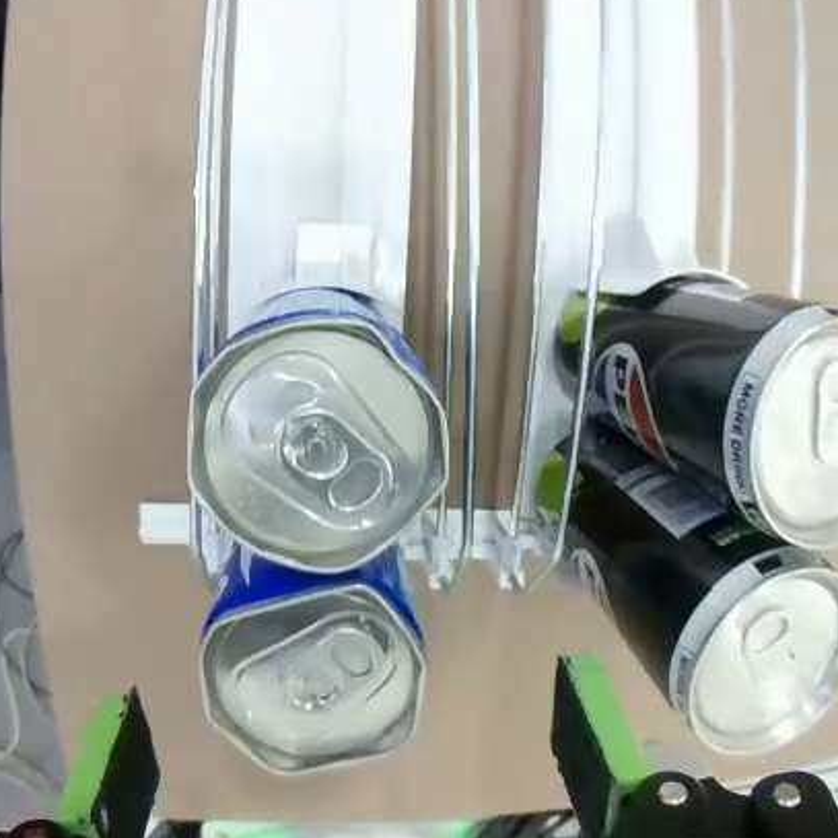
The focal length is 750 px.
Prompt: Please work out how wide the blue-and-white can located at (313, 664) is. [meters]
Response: About 0.049 meters.

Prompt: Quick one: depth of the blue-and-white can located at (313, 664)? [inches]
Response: About 6.1 inches.

